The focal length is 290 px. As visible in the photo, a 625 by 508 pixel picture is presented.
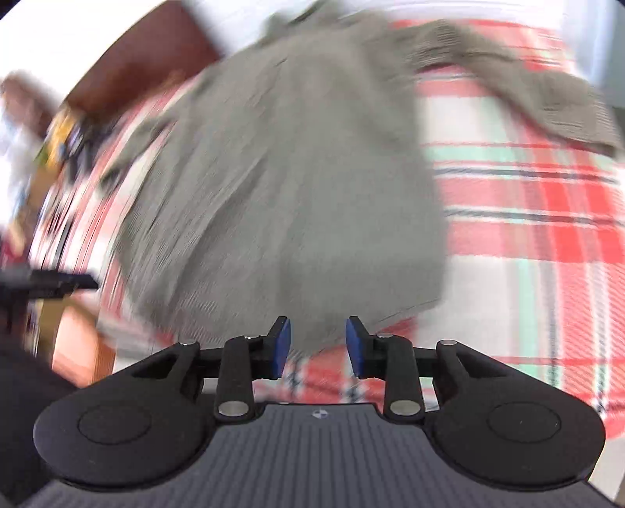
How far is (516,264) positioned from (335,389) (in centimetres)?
17.3

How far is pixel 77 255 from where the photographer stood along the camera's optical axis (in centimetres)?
51.1

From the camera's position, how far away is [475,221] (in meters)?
0.215

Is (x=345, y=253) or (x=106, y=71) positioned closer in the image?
(x=345, y=253)

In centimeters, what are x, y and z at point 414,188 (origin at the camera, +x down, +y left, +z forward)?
(-6.7, -8.9, 24.8)

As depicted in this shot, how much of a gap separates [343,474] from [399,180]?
0.832ft

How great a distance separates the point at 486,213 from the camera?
0.214 metres

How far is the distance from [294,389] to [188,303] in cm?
15.5

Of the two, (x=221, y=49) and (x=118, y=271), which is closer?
(x=118, y=271)

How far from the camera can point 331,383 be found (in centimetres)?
21.3

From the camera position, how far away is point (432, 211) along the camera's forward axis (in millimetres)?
233

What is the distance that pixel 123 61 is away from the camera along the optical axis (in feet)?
1.749

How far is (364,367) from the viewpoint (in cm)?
9.1

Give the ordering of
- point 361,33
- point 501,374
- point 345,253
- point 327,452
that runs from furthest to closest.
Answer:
1. point 361,33
2. point 345,253
3. point 501,374
4. point 327,452

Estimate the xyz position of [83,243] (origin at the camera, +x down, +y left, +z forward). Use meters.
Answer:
(-0.042, 0.537, 0.514)

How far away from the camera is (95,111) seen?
0.735 m

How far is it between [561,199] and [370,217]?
0.604ft

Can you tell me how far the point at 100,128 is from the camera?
2.716 ft

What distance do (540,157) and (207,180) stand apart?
392mm

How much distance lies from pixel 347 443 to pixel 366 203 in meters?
0.233

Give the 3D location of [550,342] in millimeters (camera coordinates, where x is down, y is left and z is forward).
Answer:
(60, -174, 157)

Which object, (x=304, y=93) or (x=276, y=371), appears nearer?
(x=276, y=371)

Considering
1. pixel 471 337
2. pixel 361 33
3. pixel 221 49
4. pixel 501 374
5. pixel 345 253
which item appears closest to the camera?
pixel 501 374
